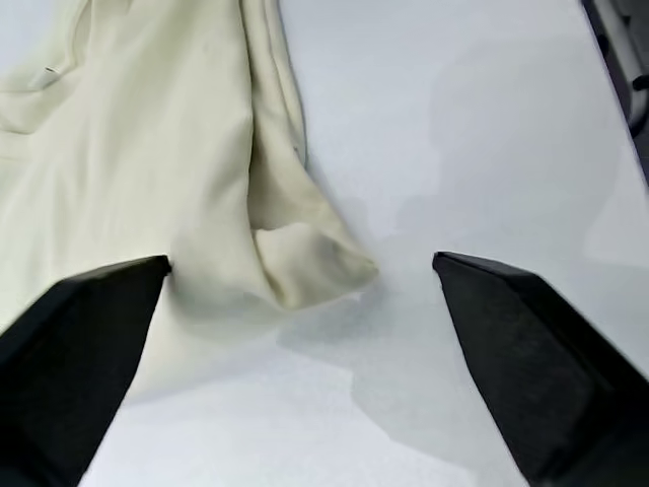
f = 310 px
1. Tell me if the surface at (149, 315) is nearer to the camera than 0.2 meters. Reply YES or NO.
YES
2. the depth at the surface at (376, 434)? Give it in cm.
10.6 centimeters
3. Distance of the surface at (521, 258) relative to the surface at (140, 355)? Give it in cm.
11.8 centimeters
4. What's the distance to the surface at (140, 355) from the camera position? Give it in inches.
3.3 inches
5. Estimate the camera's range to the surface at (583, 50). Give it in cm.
9.7 centimeters
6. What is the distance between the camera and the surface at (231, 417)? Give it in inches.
4.9 inches
